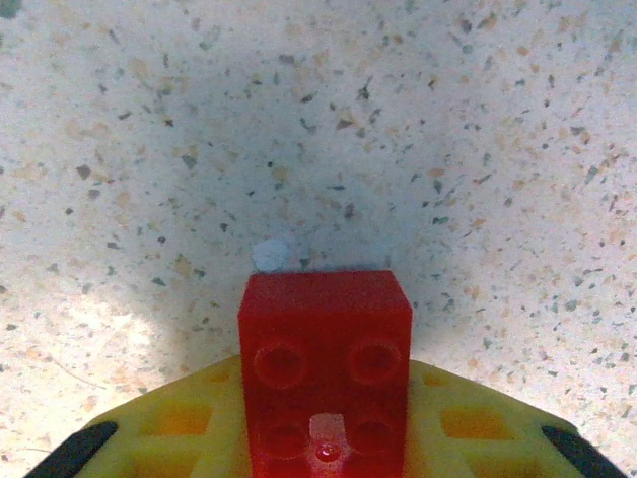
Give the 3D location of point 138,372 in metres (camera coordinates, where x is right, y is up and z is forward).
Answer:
(-0.041, -0.031, 0.090)

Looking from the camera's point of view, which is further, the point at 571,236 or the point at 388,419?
the point at 571,236

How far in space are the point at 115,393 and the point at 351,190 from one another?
0.071 meters

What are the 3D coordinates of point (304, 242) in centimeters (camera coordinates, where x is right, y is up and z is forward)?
(-0.3, -0.1, 8.8)

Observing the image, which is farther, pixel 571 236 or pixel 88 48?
pixel 571 236

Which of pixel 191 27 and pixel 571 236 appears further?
pixel 571 236

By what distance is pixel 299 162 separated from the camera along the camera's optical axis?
0.083 meters

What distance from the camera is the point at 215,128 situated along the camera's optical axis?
0.078m

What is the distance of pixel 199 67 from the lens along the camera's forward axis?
7.4cm

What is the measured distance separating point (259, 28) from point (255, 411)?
69 millimetres

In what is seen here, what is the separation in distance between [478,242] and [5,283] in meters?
0.104

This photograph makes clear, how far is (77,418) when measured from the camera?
0.091m

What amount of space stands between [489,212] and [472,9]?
4.4 cm

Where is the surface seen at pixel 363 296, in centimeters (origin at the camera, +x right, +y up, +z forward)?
(0.9, -1.1, 7.5)

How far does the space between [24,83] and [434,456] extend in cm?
9.2

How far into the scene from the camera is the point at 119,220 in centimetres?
8.0

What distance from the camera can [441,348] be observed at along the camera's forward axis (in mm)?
103

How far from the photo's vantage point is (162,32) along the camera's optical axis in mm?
71

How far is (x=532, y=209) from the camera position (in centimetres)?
9.5

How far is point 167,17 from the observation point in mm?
71

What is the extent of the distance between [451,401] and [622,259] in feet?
0.234
